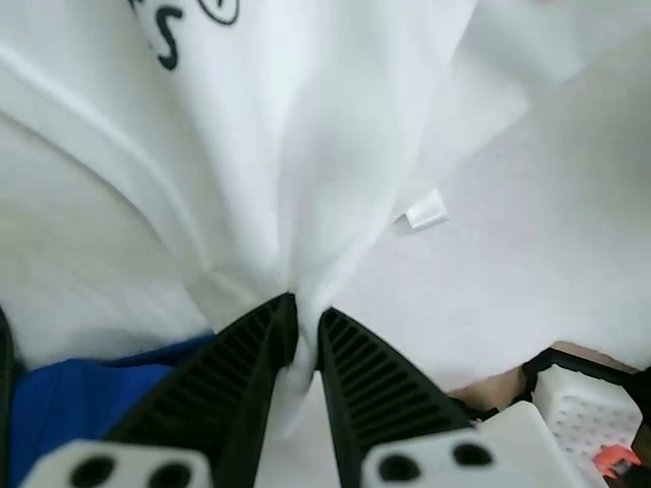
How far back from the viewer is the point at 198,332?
187 millimetres

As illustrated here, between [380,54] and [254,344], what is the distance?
3.46 inches

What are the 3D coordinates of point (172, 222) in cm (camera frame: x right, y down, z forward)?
(-4.8, -0.5, 15.5)

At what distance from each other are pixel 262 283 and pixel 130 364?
0.072m

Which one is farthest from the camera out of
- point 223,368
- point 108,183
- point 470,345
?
point 470,345

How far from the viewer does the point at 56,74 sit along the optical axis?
0.442ft

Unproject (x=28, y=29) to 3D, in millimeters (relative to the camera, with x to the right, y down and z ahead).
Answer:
(-79, -57, 127)

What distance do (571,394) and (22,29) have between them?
246mm

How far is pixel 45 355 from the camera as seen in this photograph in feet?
0.603

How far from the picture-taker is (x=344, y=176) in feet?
0.476

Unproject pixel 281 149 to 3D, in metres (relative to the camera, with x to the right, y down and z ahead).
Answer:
(-0.011, -0.027, 0.143)

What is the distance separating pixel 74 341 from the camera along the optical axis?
0.182 metres

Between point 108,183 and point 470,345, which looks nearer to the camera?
point 108,183

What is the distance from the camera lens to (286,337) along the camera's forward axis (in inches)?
5.20

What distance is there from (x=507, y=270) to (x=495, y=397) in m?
0.079

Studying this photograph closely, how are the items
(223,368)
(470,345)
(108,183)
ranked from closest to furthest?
1. (223,368)
2. (108,183)
3. (470,345)

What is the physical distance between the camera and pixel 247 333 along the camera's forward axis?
0.122m

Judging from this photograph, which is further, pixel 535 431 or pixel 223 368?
pixel 535 431

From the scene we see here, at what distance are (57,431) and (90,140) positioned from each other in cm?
10.5

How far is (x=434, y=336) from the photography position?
0.666 feet

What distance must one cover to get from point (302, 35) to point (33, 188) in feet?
0.319

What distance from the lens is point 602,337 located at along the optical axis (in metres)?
0.216

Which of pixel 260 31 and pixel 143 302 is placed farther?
pixel 143 302
